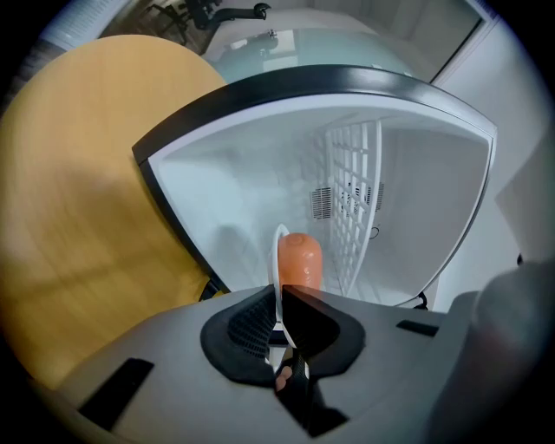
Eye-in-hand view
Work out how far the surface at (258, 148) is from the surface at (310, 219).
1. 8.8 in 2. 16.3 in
1. 8.8 in
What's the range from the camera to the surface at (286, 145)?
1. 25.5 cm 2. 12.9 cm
1. 25.5 cm
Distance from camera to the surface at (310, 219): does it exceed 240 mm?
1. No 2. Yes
2. Yes
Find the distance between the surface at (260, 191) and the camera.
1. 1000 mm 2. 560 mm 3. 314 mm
3. 314 mm
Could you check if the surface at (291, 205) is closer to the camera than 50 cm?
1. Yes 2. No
1. Yes
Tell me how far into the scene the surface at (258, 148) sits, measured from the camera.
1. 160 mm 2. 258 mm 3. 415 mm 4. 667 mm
2. 258 mm
